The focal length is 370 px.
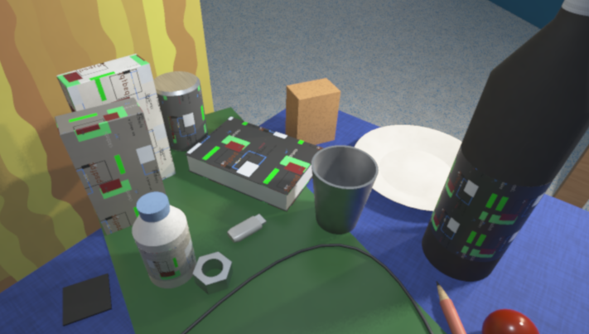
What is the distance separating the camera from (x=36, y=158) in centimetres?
67.8

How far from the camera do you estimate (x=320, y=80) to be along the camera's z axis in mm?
603

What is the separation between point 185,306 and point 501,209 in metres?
0.341

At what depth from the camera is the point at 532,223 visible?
1.673ft

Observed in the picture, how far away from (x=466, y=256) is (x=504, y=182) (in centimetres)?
11.1

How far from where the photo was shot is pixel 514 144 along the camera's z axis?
1.034 ft

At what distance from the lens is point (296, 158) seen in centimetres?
54.6

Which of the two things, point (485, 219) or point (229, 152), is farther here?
point (229, 152)

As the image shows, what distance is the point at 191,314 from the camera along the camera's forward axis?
0.392 metres

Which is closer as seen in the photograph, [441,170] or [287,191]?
[287,191]

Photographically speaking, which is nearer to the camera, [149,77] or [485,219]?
[485,219]

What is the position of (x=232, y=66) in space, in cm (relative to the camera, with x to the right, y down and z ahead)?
(-40.9, -65.8, 240.4)

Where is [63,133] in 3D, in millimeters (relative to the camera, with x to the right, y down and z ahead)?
(-233, -33, 367)

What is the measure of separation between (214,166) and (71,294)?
0.758ft

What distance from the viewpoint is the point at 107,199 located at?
43.7 centimetres

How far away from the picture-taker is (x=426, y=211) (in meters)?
0.520

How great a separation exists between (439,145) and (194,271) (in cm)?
44.1
